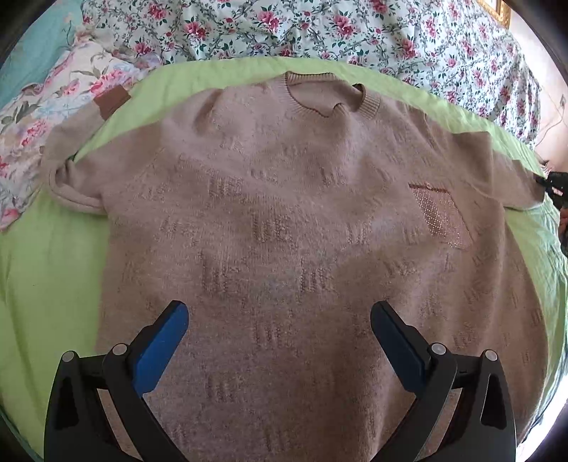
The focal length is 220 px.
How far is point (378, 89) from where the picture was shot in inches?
12.00

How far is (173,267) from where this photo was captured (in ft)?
0.431

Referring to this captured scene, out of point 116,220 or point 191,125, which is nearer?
point 116,220

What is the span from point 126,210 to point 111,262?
4.5 centimetres

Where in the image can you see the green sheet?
[42, 270]

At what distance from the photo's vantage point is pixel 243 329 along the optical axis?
0.412ft

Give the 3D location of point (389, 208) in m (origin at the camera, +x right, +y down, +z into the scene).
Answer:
(0.100, -0.027, 0.179)

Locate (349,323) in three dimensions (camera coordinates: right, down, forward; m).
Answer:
(0.046, 0.055, 0.129)

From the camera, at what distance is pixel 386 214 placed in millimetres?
175

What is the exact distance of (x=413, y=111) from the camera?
26.7 cm

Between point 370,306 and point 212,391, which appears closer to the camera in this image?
point 212,391

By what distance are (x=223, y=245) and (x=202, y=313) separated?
0.156ft

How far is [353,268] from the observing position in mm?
149

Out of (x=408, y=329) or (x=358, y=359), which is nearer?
(x=408, y=329)

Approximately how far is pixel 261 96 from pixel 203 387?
30.5cm

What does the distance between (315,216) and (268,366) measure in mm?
108

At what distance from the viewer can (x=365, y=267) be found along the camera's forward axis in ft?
0.492

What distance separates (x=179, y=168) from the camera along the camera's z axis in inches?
6.62
